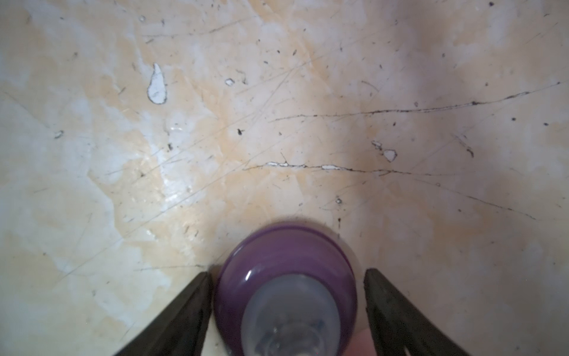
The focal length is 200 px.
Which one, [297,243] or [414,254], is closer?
[297,243]

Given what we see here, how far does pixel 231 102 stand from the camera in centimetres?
9.7

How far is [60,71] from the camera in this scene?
0.088m

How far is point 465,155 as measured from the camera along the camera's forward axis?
112mm

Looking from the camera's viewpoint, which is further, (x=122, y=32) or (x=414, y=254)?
(x=414, y=254)

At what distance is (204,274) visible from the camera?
0.092 metres

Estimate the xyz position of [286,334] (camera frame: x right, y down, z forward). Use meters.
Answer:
(0.000, 0.051, 0.069)

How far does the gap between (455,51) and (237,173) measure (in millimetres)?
133

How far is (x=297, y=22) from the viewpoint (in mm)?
99

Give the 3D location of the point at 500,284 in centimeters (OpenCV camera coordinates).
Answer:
(12.7, 6.1, 11.8)

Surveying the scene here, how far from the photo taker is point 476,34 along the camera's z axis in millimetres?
110

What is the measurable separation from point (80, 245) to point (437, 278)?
18.4 centimetres

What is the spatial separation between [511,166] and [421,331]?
11.6cm

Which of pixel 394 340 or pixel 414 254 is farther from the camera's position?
pixel 414 254

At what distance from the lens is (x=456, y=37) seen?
0.109 m

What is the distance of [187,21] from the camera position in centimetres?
9.3

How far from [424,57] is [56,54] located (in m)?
0.177

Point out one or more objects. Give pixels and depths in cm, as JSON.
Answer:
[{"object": "purple collar", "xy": [277, 256], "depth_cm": 8.2}]
